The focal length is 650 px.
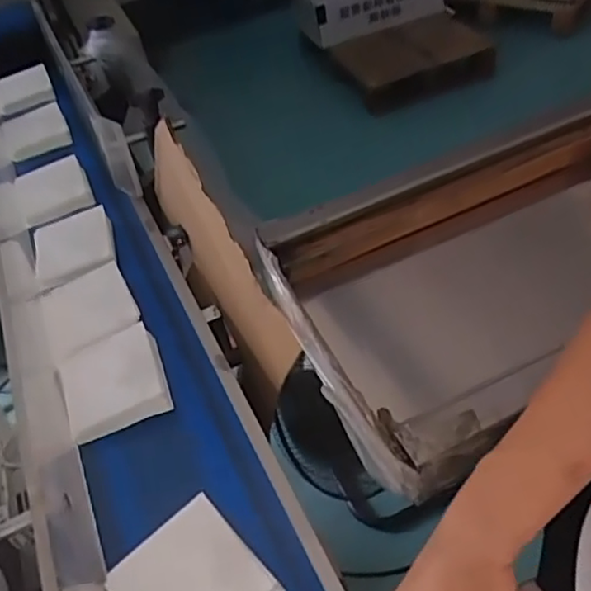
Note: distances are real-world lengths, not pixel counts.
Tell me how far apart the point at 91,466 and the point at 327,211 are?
0.329 meters

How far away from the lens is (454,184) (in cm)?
68.7

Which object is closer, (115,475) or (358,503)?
(115,475)

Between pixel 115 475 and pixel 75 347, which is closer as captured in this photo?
pixel 115 475

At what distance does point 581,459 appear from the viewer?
40.2 cm

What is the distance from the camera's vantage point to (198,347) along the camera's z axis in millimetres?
682

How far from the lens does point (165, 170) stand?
0.817 m

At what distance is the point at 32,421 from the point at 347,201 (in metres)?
0.361

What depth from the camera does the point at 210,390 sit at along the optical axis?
64.3 cm

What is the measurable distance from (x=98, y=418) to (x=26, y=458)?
87 millimetres

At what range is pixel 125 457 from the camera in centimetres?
59.8

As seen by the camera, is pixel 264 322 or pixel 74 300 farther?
pixel 74 300

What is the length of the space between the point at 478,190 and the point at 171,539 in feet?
1.508

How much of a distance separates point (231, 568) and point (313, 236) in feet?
1.041

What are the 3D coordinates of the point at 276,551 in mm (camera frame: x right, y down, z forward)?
(-15, 195, 506)

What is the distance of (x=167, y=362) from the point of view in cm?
66.2

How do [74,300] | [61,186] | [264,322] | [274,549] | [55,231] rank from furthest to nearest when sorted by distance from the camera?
[61,186]
[55,231]
[74,300]
[264,322]
[274,549]

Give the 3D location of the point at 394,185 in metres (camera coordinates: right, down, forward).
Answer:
(0.102, -0.114, 0.672)

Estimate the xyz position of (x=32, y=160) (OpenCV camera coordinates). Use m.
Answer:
(-0.411, -0.211, 1.027)

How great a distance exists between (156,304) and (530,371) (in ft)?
1.328

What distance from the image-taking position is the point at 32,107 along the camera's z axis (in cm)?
112.9

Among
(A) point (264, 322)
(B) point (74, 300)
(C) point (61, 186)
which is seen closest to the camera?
(A) point (264, 322)

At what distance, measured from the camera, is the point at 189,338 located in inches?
27.32
